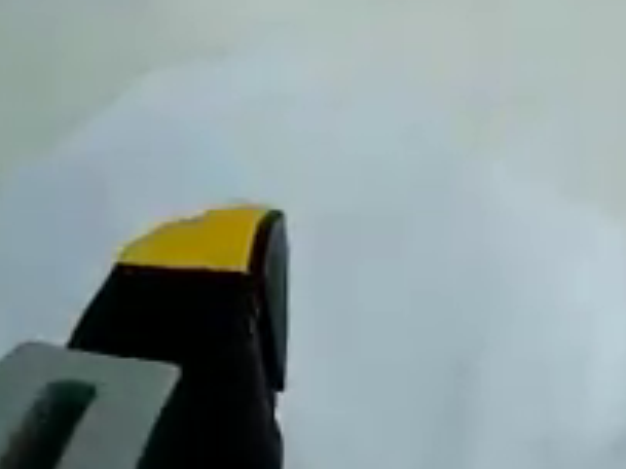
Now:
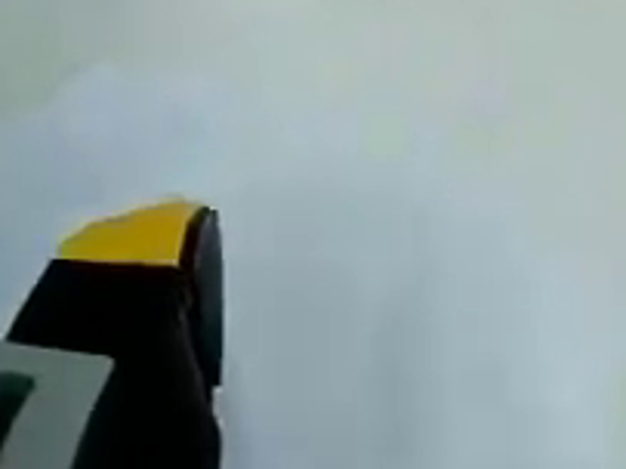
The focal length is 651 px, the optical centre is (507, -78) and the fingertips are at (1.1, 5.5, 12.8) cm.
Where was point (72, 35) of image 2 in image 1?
[111, 45]
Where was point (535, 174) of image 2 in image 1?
[555, 158]
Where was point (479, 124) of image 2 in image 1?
[503, 114]
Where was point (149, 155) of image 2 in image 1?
[208, 155]
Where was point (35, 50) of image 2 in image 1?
[76, 63]
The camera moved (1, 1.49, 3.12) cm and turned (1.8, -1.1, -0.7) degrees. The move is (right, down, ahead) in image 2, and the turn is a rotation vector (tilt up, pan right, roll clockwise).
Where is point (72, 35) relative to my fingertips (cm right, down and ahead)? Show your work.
In image 1: (111, 45)
Lens distortion: too large to triangulate
Depth by eye ≈ 21.5 cm
Right of the camera ≈ -17.4 cm
Down from the camera ≈ 4.5 cm
Offset = (right, down, depth) - fingertips = (-17.4, 4.5, 21.5) - (1.1, 5.5, 12.8) = (-18.5, -1.0, 8.7) cm
If I closed now, would that point be between the fingertips? no
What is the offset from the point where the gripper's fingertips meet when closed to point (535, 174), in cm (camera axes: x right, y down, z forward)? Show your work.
In image 1: (555, 158)
Lens distortion: too large to triangulate
Depth by eye ≈ 17.1 cm
Right of the camera ≈ 0.8 cm
Down from the camera ≈ 7.0 cm
Offset = (right, down, depth) - fingertips = (0.8, 7.0, 17.1) - (1.1, 5.5, 12.8) = (-0.3, 1.5, 4.3) cm
If I closed now, would that point be between the fingertips? no
